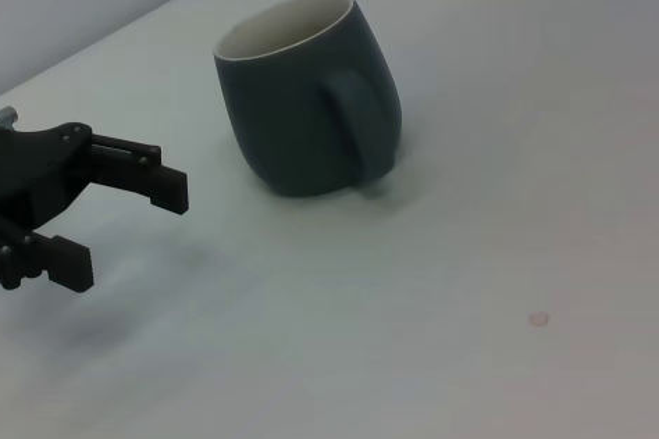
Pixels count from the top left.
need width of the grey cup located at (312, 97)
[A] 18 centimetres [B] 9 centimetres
B
